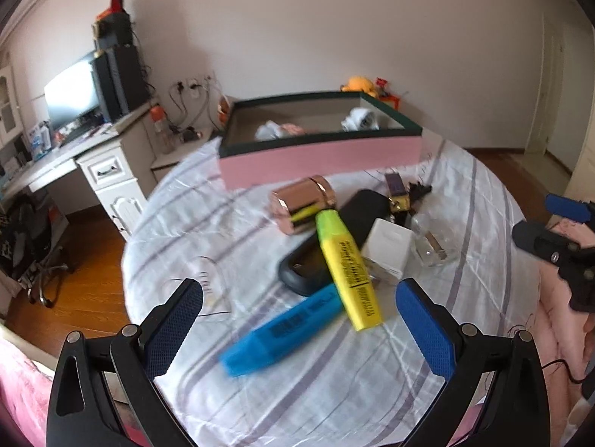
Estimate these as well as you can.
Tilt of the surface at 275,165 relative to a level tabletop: 88 deg
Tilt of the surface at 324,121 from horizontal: 2 deg
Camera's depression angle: 44 deg
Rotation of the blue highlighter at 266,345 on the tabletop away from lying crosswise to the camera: 38 deg
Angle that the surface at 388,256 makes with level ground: 4 deg
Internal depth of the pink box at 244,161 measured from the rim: 5.0 centimetres
